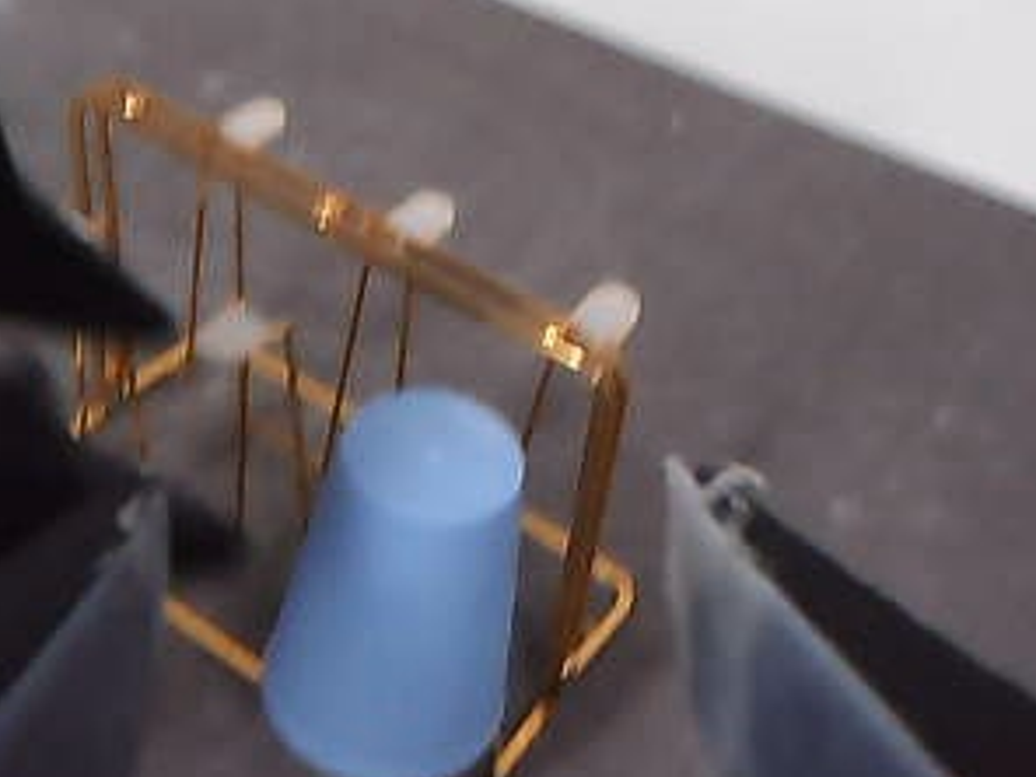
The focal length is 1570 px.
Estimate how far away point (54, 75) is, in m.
0.84
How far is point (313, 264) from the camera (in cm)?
74.9
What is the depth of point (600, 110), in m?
0.88
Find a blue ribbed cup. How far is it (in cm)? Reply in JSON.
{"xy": [393, 638], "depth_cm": 46.6}
